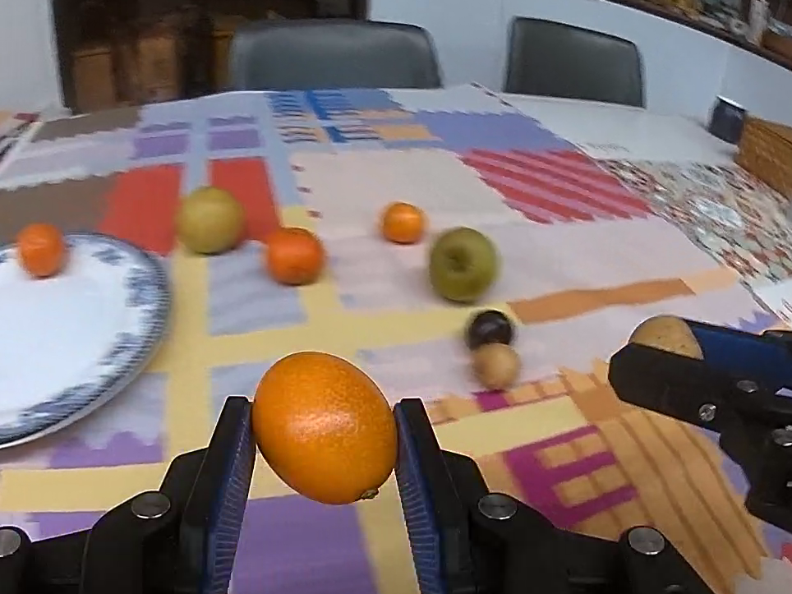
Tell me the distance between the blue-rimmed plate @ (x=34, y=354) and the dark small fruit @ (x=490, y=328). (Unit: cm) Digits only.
27.5
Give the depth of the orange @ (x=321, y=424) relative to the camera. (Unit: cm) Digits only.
10.4
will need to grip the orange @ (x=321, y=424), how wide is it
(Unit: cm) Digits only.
3.6
